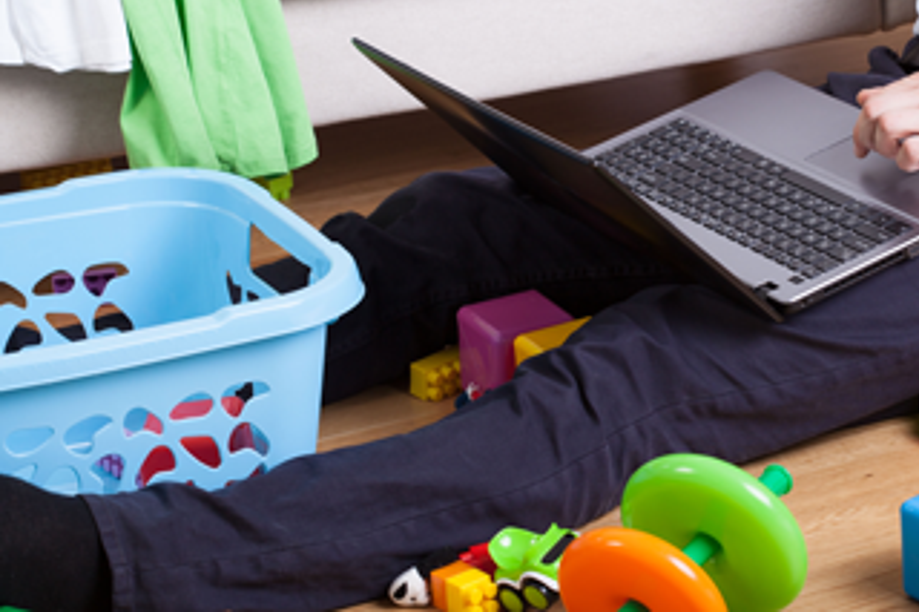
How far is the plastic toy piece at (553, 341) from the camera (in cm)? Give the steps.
Endpoints: (514, 352), (589, 318)
Real size ≈ 7.3 cm
Size in the image = √((589 - 514)² + (352 - 318)²) = 82 px
Focal length ≈ 3710 px
Depth = focal length · real size / size in the image = 3710 · 7.3 / 82 = 330.3 cm
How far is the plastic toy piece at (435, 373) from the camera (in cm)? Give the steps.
Endpoints: (437, 351), (437, 401)
Real size ≈ 4.6 cm
Size in the image = 401 - 351 = 50 px
Depth = focal length · real size / size in the image = 3710 · 4.6 / 50 = 341.3 cm
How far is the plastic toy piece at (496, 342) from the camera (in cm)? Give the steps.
Endpoints: (470, 398), (562, 308)
Real size ≈ 11.6 cm
Size in the image = √((562 - 470)² + (398 - 308)²) = 129 px
Depth = focal length · real size / size in the image = 3710 · 11.6 / 129 = 333.6 cm
